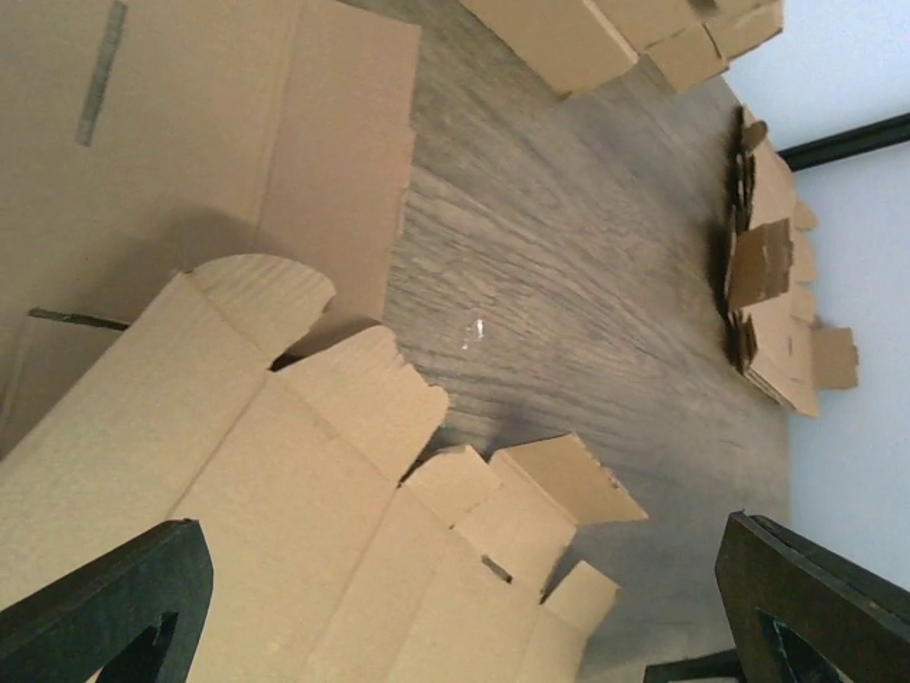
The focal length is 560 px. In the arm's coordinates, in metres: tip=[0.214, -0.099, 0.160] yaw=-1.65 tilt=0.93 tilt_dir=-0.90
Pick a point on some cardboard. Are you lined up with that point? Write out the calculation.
Cardboard: at (359, 575)
Spot straight below the gripper: (183, 488)
Error right in the image ≈ 0.085 m
Error up in the image ≈ -0.046 m
Image right, in the arm's axes = (cos(yaw), sin(yaw)) = (cos(-1.65), sin(-1.65)) = (-0.079, -0.997)
Image up, in the arm's axes = (-sin(yaw), cos(yaw)) = (0.997, -0.079)
Move = error right × image right + error up × image up = 0.085 × (-0.079, -0.997) + (-0.046) × (0.997, -0.079) = (-0.053, -0.081) m
Goal = tip + move = (0.214, -0.099) + (-0.053, -0.081) = (0.161, -0.180) m
Length of the move = √((-0.053)² + (-0.081)²) = 0.097 m
Lined up (within 0.02 m)? 0.097 ≥ 0.02, so no
